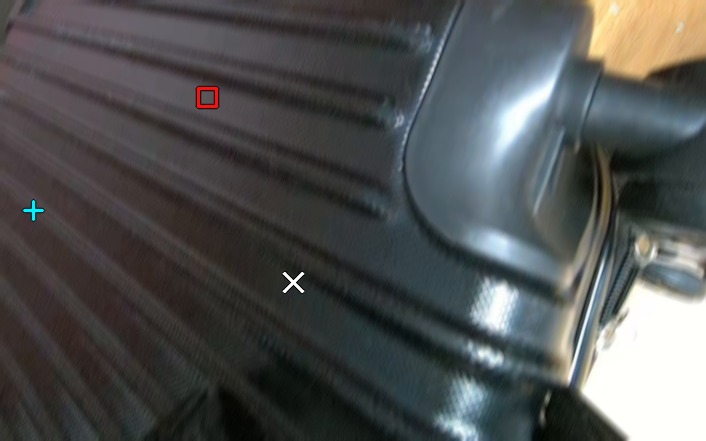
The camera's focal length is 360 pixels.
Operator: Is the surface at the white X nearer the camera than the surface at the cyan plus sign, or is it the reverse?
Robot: The surface at the white X, by the look of it.
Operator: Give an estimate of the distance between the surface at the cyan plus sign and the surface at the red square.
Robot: Close to 11.1 cm.
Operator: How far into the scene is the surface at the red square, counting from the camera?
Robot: Roughly 11.3 cm from the viewpoint.
